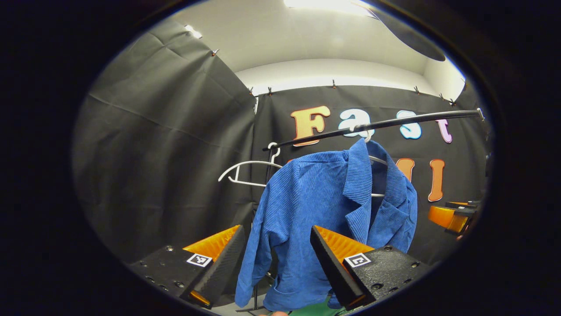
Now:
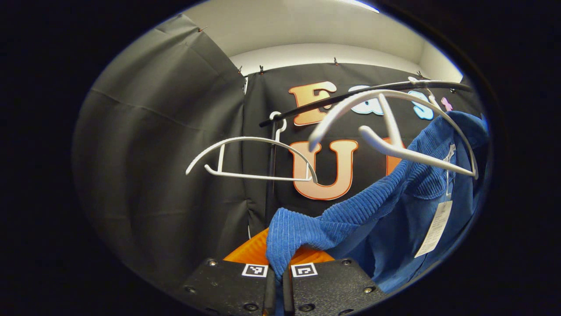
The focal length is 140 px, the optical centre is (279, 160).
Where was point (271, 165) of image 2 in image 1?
[267, 179]
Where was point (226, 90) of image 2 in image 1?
[239, 112]
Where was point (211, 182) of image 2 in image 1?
[227, 186]
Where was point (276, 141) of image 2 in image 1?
[271, 163]
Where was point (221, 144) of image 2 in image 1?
[237, 165]
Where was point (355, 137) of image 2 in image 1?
hidden
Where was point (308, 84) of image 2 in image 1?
[307, 108]
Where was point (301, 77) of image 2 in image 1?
[302, 101]
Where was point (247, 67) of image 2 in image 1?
[257, 86]
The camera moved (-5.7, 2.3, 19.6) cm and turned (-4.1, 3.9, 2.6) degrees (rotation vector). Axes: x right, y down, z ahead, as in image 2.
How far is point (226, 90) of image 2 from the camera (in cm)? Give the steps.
Match in image 1: (239, 112)
Lens distortion: too large to triangulate
Estimated depth ≈ 70.9 cm
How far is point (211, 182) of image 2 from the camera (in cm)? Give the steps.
Match in image 1: (227, 186)
Lens distortion: too large to triangulate
Estimated depth ≈ 55.0 cm
